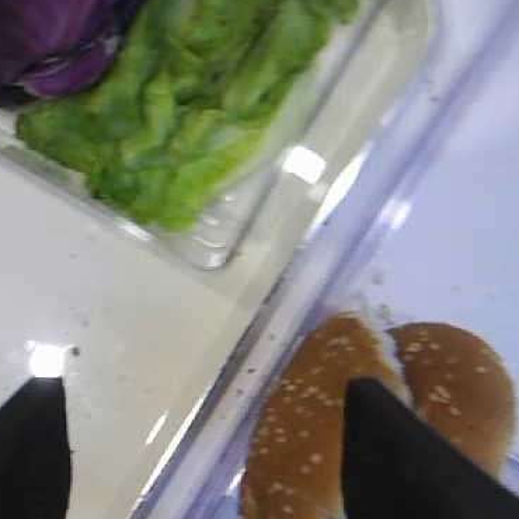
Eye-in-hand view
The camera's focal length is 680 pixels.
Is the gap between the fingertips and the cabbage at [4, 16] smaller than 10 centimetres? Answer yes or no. no
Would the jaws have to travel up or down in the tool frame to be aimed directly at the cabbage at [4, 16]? up
